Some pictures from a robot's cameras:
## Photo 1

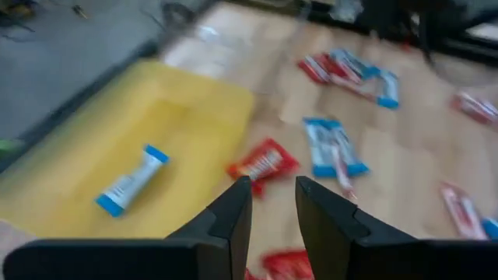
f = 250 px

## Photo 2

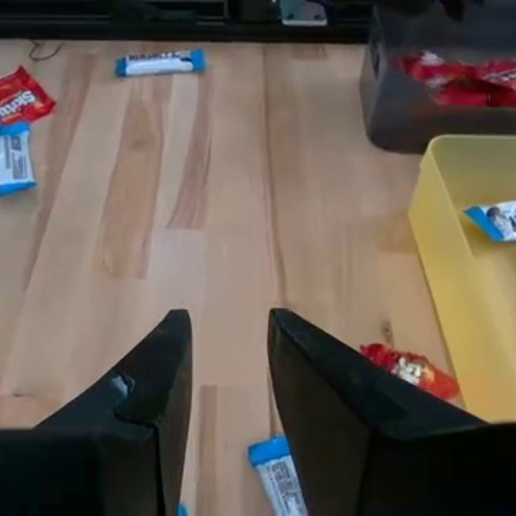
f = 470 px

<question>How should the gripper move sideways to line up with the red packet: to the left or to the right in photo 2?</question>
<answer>right</answer>
